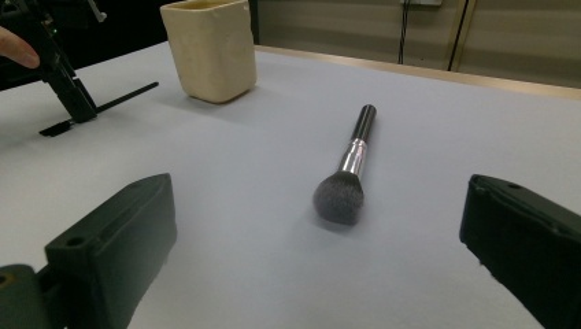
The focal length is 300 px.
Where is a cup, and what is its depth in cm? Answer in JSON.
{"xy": [206, 23], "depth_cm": 31.1}
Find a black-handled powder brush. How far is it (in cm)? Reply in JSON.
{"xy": [337, 198], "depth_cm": 19.5}
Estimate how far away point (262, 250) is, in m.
0.192
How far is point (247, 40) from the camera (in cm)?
35.9
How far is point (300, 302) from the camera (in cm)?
16.2
